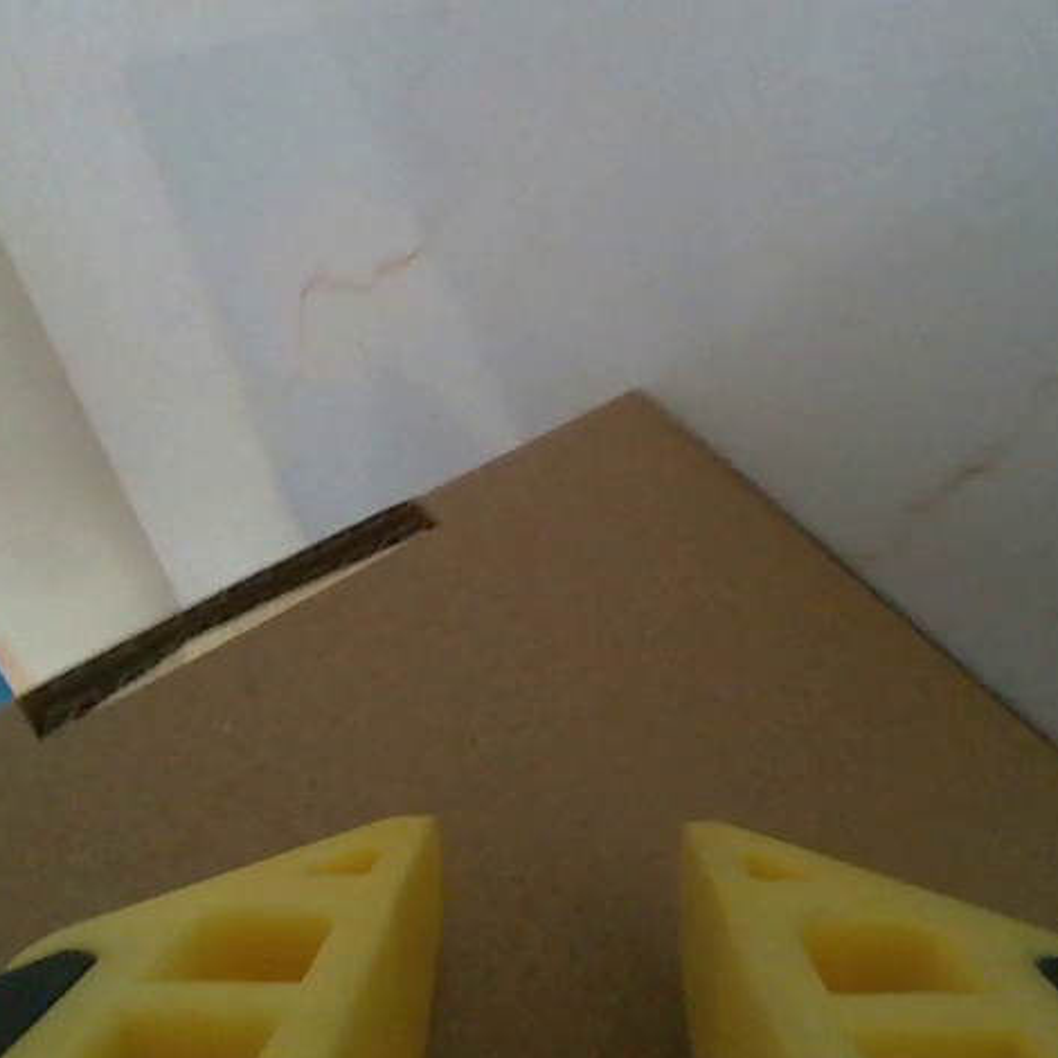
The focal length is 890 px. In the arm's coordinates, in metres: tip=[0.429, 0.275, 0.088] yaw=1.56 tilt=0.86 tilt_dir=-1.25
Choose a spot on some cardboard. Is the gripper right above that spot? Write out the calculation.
Cardboard: pixel (613, 653)
Spot straight below the gripper: (914, 557)
Offset right in the picture ~ -0.021 m
Offset up in the picture ~ -0.007 m
Picture right, in the arm's axes = (cos(yaw), sin(yaw)) = (cos(1.56), sin(1.56)) = (0.011, 1.000)
Picture up, in the arm's axes = (-sin(yaw), cos(yaw)) = (-1.000, 0.011)
Move = offset right * picture right + offset up * picture up = -0.021 * (0.011, 1.000) + (-0.007) * (-1.000, 0.011) = (0.007, -0.021) m
New position = tip + move = (0.429, 0.275) + (0.007, -0.021) = (0.436, 0.254) m
Length of the move = sqrt(0.007**2 + (-0.021)**2) = 0.022 m
Lined up (within 0.02 m)? 0.022 >= 0.02, so no
